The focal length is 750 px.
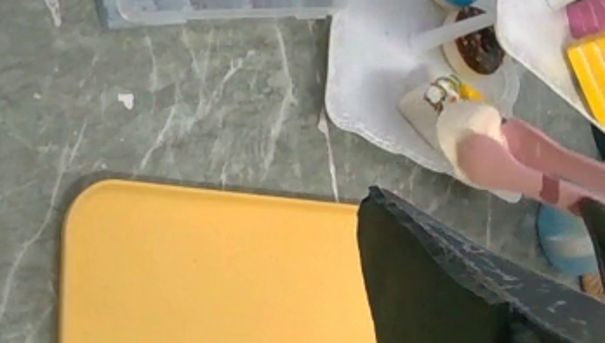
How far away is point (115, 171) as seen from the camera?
18.45 inches

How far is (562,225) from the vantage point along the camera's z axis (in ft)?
2.480

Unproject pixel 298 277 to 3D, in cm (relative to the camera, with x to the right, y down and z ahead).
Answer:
(-0.6, 7.5, 55.4)

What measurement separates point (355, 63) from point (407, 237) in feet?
1.662

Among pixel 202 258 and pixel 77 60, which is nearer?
pixel 77 60

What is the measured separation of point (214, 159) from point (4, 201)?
0.157 meters

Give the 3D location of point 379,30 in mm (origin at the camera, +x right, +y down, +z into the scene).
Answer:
(64, -123, 662)

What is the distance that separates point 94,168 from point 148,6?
4.25 inches

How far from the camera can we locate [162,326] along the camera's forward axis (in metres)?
0.471

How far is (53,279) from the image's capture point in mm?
428

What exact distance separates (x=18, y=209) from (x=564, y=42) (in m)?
0.423

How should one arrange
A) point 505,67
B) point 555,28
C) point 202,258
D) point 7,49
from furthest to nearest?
point 505,67 > point 555,28 > point 202,258 > point 7,49

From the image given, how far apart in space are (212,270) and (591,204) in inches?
9.64

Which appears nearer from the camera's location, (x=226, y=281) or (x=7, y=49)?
(x=7, y=49)

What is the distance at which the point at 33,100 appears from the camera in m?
0.437

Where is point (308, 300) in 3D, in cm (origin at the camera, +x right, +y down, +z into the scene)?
(0.2, 9.2, 55.8)

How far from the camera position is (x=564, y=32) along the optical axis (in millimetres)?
606

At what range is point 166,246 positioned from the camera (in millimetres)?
482

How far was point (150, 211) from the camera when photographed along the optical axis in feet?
1.567

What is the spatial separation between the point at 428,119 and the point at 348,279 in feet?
0.520

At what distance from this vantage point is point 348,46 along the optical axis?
0.619 meters

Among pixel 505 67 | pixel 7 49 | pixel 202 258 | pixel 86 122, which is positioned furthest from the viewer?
pixel 505 67

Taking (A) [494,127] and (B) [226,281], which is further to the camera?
(A) [494,127]
